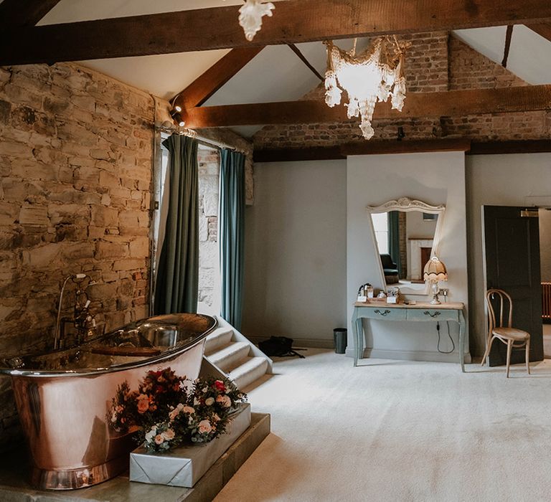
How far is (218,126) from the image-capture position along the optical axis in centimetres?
538

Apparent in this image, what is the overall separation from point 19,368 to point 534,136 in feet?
21.6

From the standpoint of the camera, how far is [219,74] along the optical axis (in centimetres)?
541

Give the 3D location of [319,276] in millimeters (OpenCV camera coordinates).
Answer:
(660, 381, 7203)

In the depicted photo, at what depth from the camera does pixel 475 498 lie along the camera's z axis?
2814 mm

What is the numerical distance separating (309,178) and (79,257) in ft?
13.3

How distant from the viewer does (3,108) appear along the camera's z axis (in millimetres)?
3354

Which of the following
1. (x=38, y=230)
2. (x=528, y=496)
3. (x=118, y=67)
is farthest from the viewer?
(x=118, y=67)

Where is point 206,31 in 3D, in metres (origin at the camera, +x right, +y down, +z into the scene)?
(-0.43, -1.37, 2.99)

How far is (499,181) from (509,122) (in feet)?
2.68

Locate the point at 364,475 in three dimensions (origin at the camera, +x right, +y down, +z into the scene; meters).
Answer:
(0.57, 1.45, 3.11)

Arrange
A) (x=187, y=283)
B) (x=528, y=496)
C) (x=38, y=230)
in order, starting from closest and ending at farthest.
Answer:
1. (x=528, y=496)
2. (x=38, y=230)
3. (x=187, y=283)

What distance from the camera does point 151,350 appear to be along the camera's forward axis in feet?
12.1

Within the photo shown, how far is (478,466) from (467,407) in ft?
4.12

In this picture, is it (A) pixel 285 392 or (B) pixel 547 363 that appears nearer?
(A) pixel 285 392

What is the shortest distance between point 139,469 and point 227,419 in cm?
62

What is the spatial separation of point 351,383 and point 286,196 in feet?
10.5

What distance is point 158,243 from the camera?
506cm

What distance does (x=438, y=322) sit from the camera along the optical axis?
20.5 ft

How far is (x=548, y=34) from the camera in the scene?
14.7ft

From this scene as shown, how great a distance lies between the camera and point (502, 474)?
3100 millimetres

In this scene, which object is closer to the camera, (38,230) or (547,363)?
(38,230)

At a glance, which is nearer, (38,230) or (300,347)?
(38,230)
